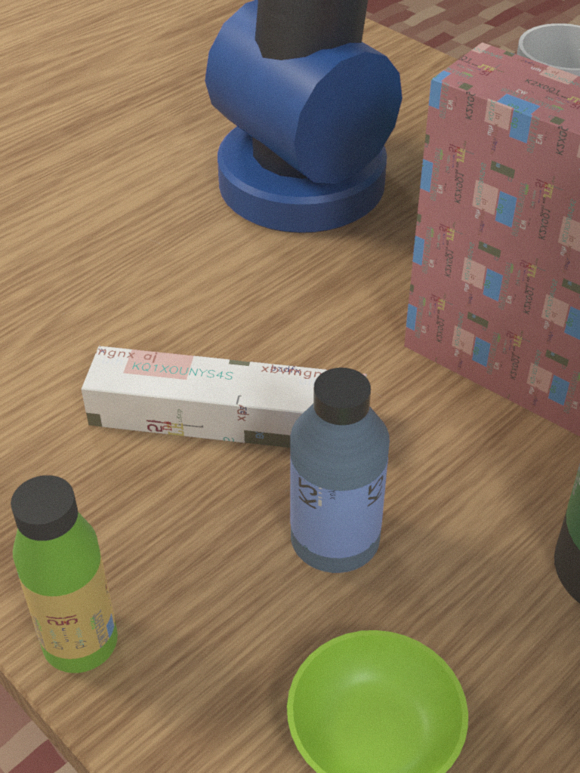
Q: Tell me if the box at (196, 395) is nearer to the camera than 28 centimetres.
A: No
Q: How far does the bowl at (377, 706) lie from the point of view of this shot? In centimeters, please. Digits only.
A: 56
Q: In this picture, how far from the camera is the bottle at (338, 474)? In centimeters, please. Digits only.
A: 57
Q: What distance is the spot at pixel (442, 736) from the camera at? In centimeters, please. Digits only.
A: 54
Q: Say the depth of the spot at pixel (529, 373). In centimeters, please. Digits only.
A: 70
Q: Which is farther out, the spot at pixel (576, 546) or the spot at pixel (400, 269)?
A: spot at pixel (400, 269)
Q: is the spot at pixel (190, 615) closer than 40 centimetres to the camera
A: No
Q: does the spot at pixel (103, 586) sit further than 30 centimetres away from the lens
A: Yes
